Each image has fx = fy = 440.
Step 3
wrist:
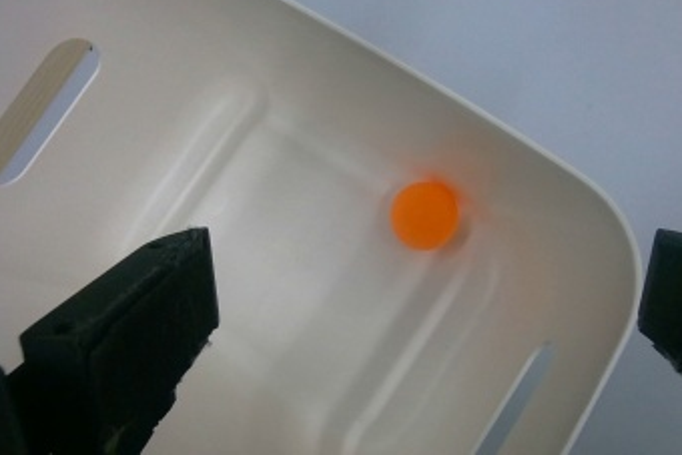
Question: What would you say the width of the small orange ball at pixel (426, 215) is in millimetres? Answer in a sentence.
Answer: Measured across, the small orange ball at pixel (426, 215) comes to 38 mm.

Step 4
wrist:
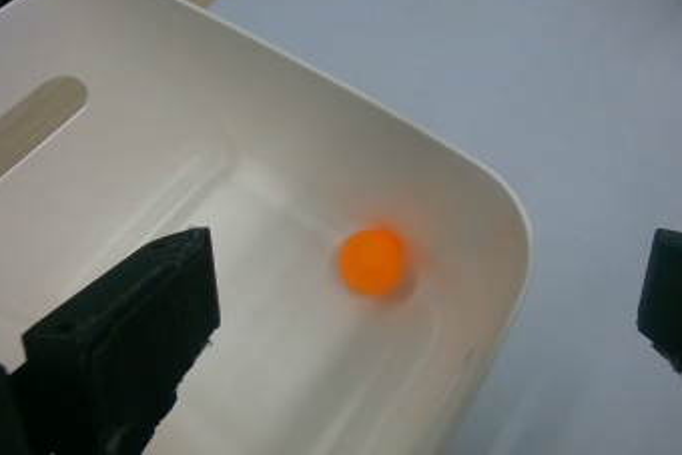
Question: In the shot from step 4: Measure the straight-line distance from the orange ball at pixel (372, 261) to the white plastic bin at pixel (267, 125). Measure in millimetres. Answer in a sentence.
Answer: Between the orange ball at pixel (372, 261) and the white plastic bin at pixel (267, 125), the distance is 100 mm.

